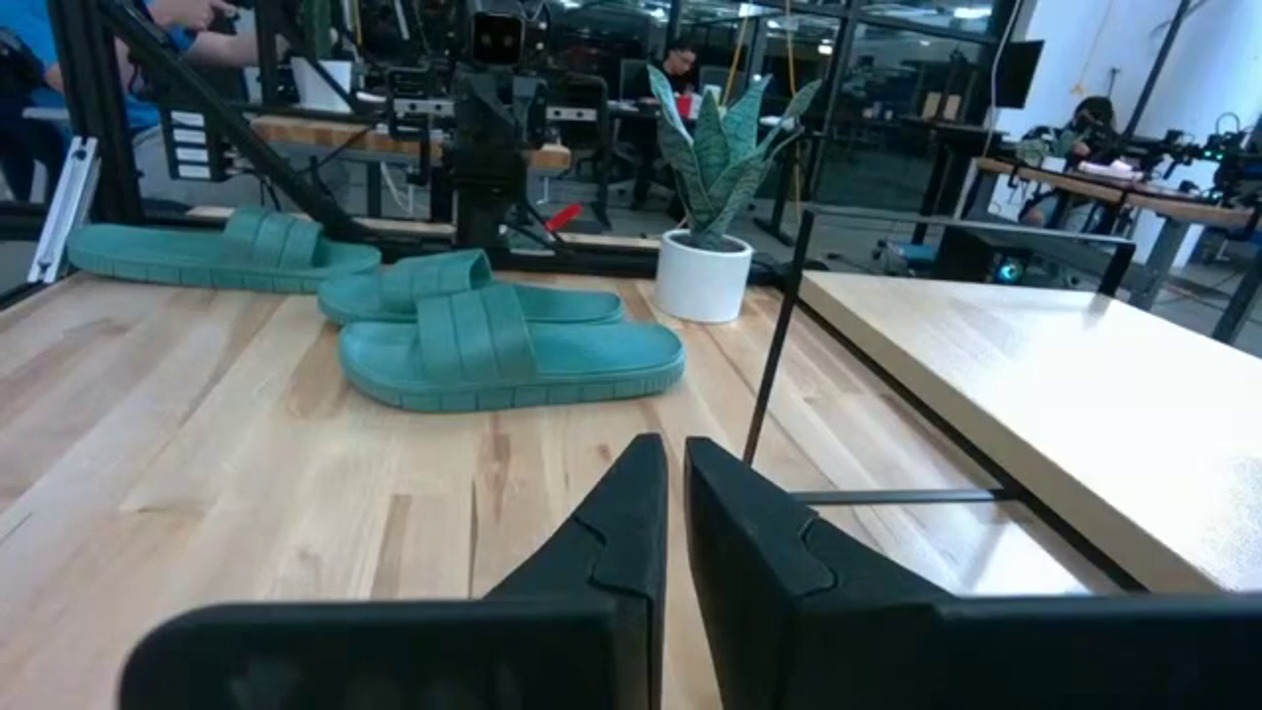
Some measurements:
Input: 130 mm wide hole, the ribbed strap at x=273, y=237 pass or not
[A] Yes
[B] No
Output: A
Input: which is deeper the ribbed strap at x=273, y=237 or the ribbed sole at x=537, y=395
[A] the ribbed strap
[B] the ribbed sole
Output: A
